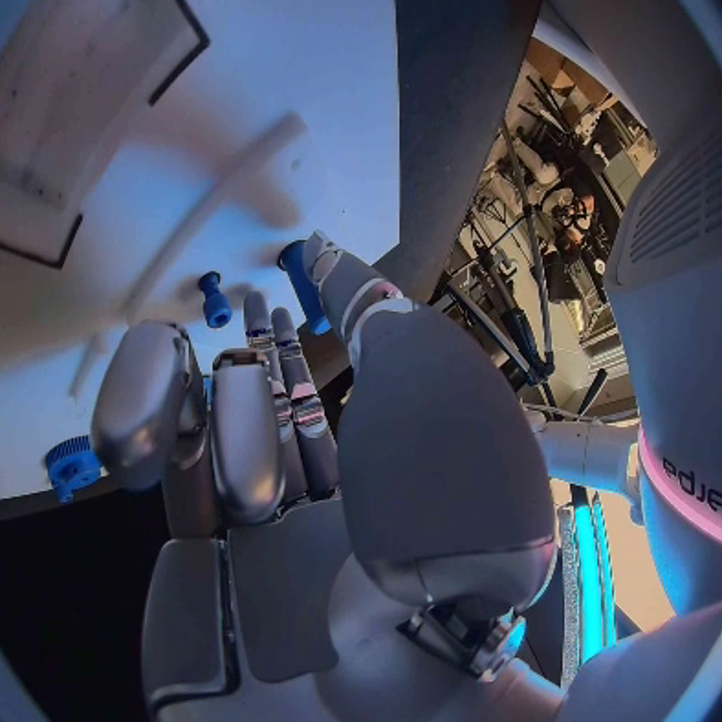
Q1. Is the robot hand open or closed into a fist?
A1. Open, with fingers partly bent

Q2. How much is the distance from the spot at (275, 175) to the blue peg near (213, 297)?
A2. about 2.2 in

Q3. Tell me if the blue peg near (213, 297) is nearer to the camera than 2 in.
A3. nope

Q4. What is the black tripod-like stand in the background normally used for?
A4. It is normally used to hold up equipment such as a camera or a light.

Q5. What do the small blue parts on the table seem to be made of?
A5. They seem to be made of plastic.

